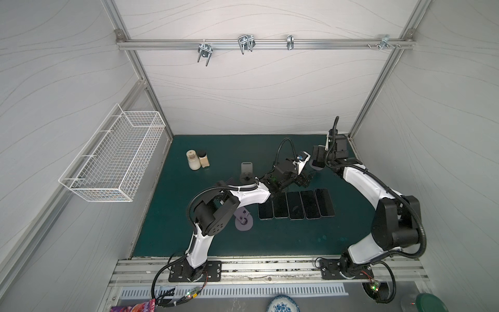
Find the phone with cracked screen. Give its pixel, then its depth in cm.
(308, 198), 95.3 cm
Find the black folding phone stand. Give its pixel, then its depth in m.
(278, 169), 0.685 m
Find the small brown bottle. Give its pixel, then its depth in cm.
(203, 156), 101.6 cm
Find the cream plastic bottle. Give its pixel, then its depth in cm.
(194, 163), 105.3 cm
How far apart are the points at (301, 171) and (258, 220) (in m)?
0.32
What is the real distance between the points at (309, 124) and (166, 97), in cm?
85.5
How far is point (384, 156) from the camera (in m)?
0.81
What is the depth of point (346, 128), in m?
1.24
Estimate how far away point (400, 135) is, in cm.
87.3
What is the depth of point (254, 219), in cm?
88.7
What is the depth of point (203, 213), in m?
0.52
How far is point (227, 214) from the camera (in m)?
0.50
